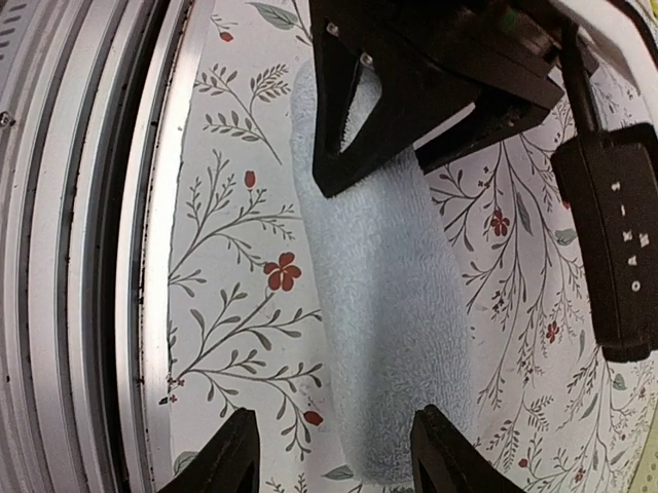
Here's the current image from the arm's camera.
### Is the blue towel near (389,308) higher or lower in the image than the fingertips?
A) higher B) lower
A

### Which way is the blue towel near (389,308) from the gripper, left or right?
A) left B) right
B

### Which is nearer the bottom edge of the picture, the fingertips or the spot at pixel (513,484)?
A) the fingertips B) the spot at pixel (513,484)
B

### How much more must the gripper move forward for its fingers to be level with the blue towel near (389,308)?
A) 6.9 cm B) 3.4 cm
B

